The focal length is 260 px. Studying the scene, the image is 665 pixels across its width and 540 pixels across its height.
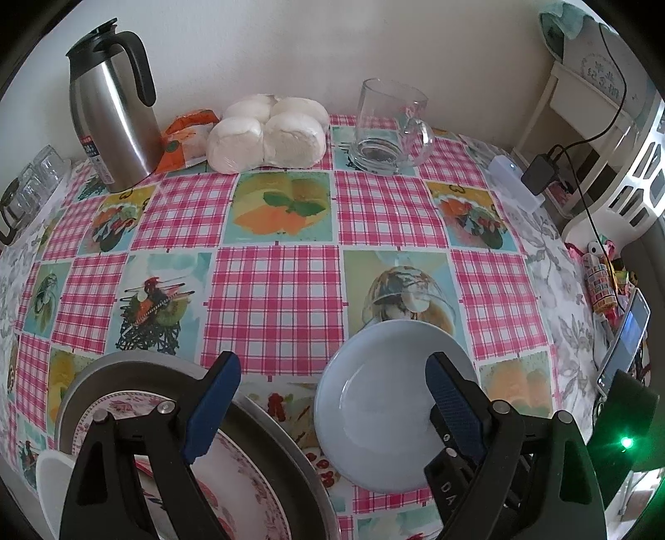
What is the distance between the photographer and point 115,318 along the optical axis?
196 mm

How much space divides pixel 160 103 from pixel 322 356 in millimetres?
549

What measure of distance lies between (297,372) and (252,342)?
45 millimetres

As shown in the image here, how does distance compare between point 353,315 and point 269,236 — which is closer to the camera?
point 353,315

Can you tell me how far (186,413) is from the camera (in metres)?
0.067

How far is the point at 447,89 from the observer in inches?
13.89

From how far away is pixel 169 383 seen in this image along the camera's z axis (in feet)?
0.420

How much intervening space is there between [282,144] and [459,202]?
0.241 meters

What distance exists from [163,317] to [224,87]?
16.59 inches

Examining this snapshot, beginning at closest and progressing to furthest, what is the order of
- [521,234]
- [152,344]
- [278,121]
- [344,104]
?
1. [152,344]
2. [278,121]
3. [521,234]
4. [344,104]

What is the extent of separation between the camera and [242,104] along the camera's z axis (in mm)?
260

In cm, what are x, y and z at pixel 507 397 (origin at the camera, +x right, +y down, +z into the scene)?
(17.6, 11.1, 19.2)

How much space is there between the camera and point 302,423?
0.584 feet

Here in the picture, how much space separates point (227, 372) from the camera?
0.319ft

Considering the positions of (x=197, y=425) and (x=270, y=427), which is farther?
(x=270, y=427)

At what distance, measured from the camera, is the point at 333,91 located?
0.375 metres

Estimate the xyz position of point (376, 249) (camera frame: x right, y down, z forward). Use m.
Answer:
(0.045, -0.037, 0.254)

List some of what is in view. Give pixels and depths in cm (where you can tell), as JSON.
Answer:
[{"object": "bowl", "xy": [382, 399], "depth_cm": 17.2}, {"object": "flowered plate", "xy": [233, 470], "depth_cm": 12.5}, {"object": "metal tray", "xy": [125, 370], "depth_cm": 12.4}, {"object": "glass mug", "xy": [391, 121]}, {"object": "steel jug", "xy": [112, 112]}]
